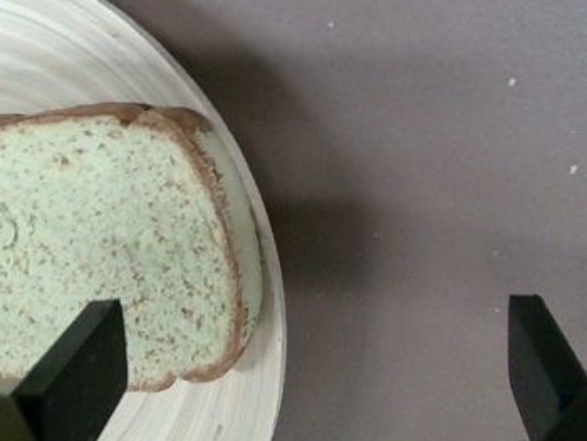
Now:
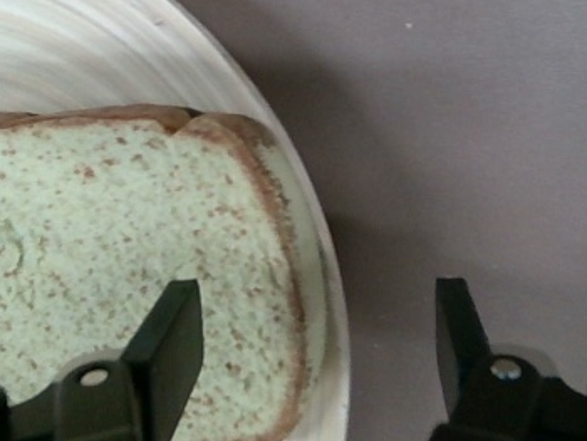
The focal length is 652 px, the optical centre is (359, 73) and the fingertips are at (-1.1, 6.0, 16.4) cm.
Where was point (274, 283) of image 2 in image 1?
[213, 241]
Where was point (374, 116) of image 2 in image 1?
[306, 101]
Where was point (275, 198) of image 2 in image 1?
[209, 173]
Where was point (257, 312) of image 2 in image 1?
[202, 265]
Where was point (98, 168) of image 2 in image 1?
[71, 156]
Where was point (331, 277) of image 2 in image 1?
[263, 235]
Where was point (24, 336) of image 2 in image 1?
[22, 297]
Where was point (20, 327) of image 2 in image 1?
[19, 290]
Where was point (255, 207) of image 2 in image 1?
[194, 181]
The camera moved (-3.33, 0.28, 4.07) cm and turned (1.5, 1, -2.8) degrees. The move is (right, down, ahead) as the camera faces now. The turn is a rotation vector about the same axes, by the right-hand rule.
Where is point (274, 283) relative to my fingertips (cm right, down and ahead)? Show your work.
In image 1: (213, 241)
Lens distortion: small
Corrected for the turn = (213, 241) rotated by (-1.5, -1, 2.8) degrees = (191, 252)
Shift in x = 191 − 274 = -83 px
Pixels from centre = 191 − 359 = -168 px
Depth = (focal length × move right − pixels from centre × move ahead) ÷ shift = (652 × (-3.33) − (-168) × 4.07) ÷ (-83) = (-2171.16 − (-683.76)) ÷ (-83) = -1487.4 ÷ (-83) = 17.9 cm
Right of the camera = (x − centre x) × depth ÷ focal length = (274 − 359) × 17.9 ÷ 652 = -2.3 cm
Down from the camera = (y − centre y) × depth ÷ focal length = (283 − 73) × 17.9 ÷ 652 = 5.8 cm
Offset = (right, down, depth) − fingertips = (-2.3, 5.8, 17.9) − (-1.1, 6.0, 16.4) = (-1.2, -0.2, 1.5) cm
Between the fingers? no
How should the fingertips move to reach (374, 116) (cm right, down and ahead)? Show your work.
In image 1: (306, 101)
Lens distortion: small
Corrected for the turn = (306, 101) rotated by (-1.5, -1, 2.8) degrees = (293, 115)
Shift in x = 293 − 374 = -81 px
Pixels from centre = 293 − 359 = -66 px
Depth = (focal length × move right − pixels from centre × move ahead) ÷ shift = (652 × (-3.33) − (-66) × 4.07) ÷ (-81) = (-2171.16 − (-268.62)) ÷ (-81) = -1902.54 ÷ (-81) = 23.5 cm
Right of the camera = (x − centre x) × depth ÷ focal length = (374 − 359) × 23.5 ÷ 652 = 0.5 cm
Down from the camera = (y − centre y) × depth ÷ focal length = (116 − 73) × 23.5 ÷ 652 = 1.5 cm
Offset = (right, down, depth) − fingertips = (0.5, 1.5, 23.5) − (-1.1, 6.0, 16.4) = (1.6, -4.5, 7.1) cm
Between the fingers? no
